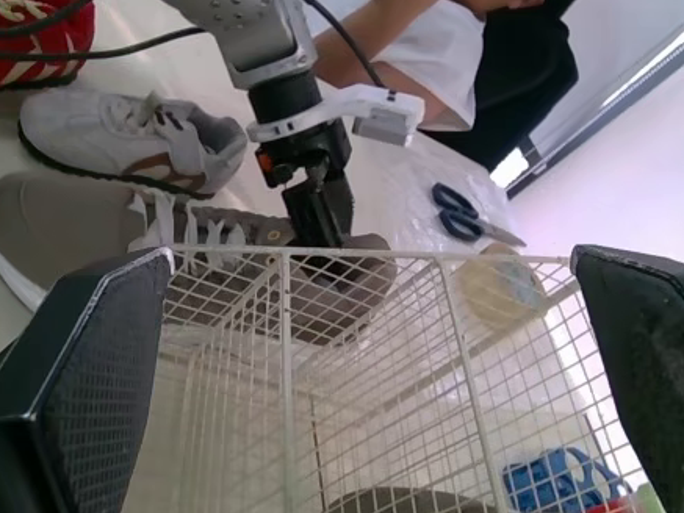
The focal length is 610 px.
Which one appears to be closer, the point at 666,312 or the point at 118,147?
the point at 666,312

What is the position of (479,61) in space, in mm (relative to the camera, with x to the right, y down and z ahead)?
(236, -336, 1045)

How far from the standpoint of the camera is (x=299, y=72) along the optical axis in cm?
38.4

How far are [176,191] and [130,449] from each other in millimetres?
400

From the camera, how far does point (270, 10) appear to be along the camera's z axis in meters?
0.353

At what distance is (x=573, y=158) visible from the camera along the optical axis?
3.603 ft

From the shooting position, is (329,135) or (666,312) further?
(329,135)

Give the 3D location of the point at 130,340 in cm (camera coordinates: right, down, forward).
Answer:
(-2.9, 1.1, 8.2)

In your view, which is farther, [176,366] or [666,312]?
[176,366]

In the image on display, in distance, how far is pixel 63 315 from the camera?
7.0 cm

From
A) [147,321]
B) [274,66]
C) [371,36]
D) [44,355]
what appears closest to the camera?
[44,355]

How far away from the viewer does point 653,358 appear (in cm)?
7.8

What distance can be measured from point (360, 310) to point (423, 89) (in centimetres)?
65.9

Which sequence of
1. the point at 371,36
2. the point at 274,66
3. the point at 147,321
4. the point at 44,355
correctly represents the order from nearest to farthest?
1. the point at 44,355
2. the point at 147,321
3. the point at 274,66
4. the point at 371,36

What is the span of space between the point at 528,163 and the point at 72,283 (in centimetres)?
112.9

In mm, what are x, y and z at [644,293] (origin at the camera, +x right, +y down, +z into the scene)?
(40, 5, 80)

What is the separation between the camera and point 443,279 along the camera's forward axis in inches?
11.97

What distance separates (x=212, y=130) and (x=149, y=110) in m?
0.049

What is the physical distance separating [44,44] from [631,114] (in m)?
0.944

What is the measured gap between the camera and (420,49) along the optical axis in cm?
93.4

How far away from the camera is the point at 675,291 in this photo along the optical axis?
74 millimetres

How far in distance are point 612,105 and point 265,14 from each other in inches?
34.12

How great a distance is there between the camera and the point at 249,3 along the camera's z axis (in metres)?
0.345
